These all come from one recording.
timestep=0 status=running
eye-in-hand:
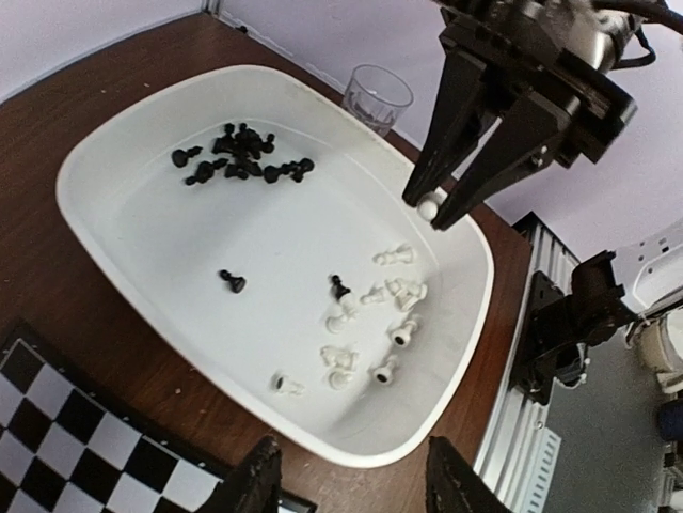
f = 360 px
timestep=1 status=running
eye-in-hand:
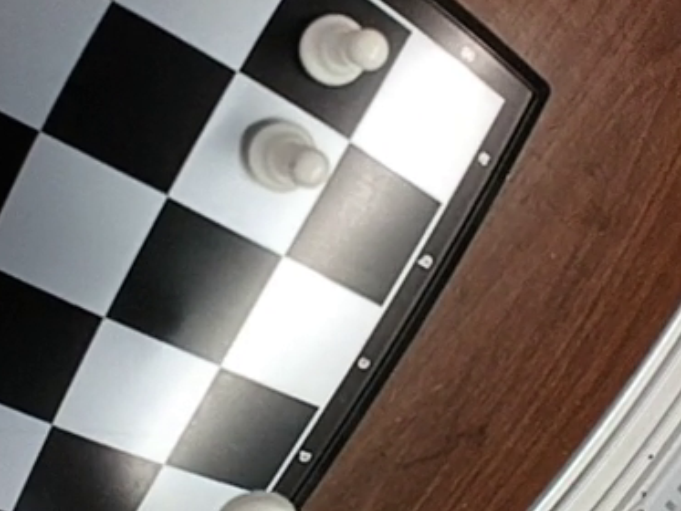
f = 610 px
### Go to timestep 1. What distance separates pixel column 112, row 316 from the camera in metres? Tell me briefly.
Maybe 0.133 metres.

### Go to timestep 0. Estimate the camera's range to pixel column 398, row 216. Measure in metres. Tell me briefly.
Maybe 0.398 metres.

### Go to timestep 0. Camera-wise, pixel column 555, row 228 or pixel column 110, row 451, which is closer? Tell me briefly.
Closer: pixel column 110, row 451

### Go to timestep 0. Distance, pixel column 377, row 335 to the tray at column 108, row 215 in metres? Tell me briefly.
I'd say 0.279 metres.

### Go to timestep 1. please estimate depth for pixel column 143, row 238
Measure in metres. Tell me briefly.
Approximately 0.131 metres.

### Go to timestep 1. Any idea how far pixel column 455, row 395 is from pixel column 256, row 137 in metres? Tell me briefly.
Somewhere around 0.115 metres.

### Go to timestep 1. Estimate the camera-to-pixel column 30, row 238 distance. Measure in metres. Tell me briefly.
0.121 metres from the camera.

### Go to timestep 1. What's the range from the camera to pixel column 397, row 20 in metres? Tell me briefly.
Depth: 0.140 metres.

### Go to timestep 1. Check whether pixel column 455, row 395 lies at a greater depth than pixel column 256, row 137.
yes

